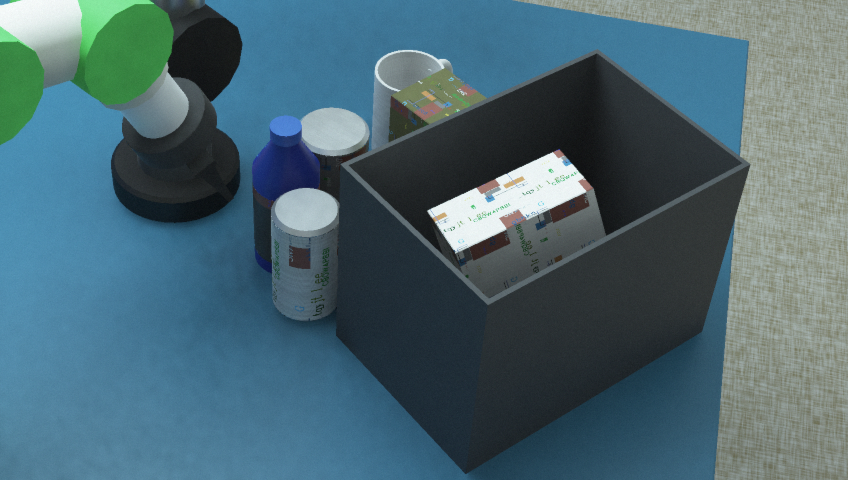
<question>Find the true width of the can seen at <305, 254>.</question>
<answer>0.06m</answer>
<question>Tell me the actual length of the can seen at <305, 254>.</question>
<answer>0.13m</answer>
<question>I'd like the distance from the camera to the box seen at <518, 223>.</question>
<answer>1.21m</answer>
